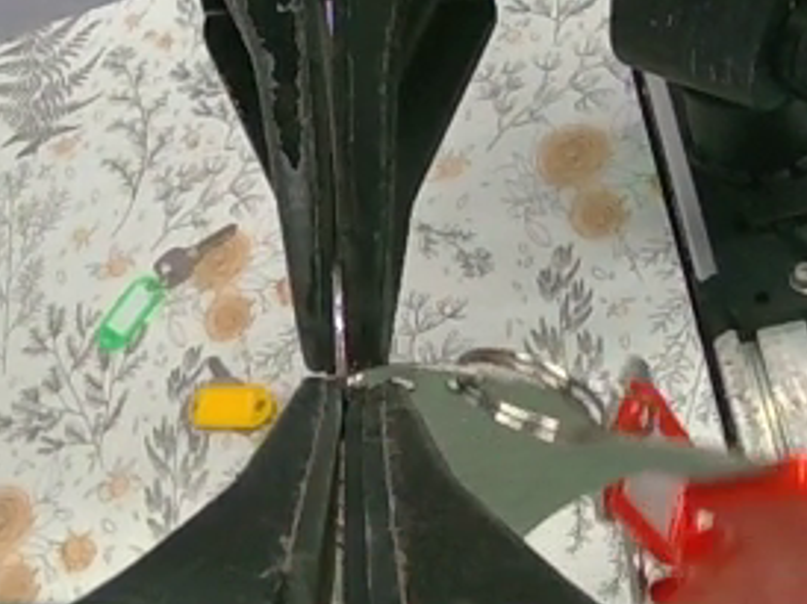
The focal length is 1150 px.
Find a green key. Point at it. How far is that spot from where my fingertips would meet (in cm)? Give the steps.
Where the fingertips would meet: at (337, 406), depth ≈ 14.9 cm
Green key: at (134, 307), depth ≈ 64.7 cm
Forward = object depth - fingertip depth = 64.7 - 14.9 = 49.8 cm
Right of the fingertips ≈ -12.7 cm
Down from the fingertips ≈ 0.7 cm
Distance = √(forward² + right² + down²) = √(49.8² + (-12.7)² + 0.7²) = 51.4 cm
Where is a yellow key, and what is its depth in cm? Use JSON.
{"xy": [225, 408], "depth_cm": 58.2}
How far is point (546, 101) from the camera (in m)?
0.623
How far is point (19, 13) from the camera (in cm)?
87.7
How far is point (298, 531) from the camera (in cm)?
9.3
